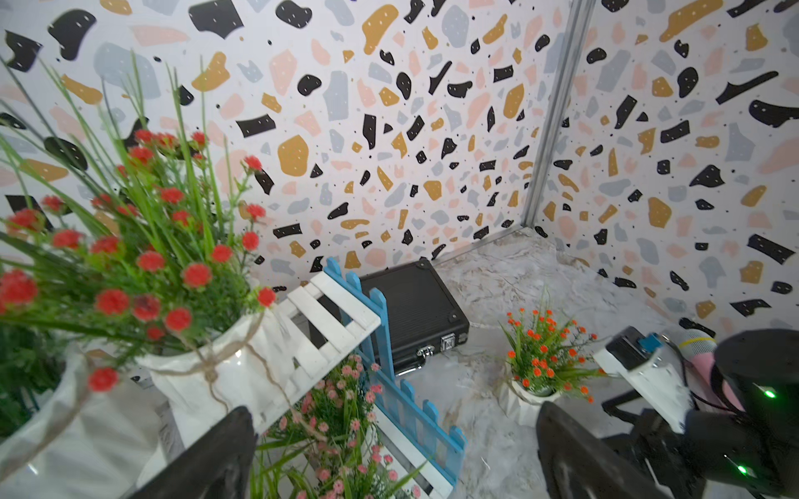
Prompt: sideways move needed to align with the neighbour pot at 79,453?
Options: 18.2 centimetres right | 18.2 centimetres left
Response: 18.2 centimetres left

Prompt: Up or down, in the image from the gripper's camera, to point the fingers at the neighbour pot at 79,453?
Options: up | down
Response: down

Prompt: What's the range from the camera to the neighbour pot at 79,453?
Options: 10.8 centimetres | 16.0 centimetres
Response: 16.0 centimetres

